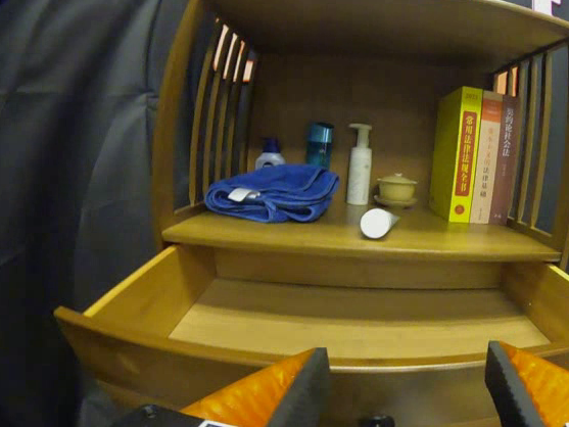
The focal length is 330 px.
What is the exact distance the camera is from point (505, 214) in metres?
0.506

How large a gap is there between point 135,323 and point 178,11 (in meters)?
1.242

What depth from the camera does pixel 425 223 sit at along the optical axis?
1.678 feet

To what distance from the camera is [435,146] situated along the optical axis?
2.103ft

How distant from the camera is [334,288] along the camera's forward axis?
1.713ft

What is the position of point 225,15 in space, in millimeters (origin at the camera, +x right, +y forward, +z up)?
(-140, 473, 372)

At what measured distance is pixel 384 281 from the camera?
50.5 centimetres

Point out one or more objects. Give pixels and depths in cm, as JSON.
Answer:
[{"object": "pulled-out drawer", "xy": [361, 330], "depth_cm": 41.2}]

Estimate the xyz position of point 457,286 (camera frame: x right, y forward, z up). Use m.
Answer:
(0.278, 0.487, -0.142)

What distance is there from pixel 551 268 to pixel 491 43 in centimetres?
44.7

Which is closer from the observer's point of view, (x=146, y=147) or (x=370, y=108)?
(x=370, y=108)

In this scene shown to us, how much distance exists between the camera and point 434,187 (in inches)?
24.82

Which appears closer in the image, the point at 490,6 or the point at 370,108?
the point at 490,6

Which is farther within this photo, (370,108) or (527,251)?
(370,108)

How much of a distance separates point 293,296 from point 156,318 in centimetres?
22.1

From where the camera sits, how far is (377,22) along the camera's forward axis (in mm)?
457

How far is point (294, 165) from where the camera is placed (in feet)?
1.944

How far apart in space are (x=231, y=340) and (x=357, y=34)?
59.9 centimetres
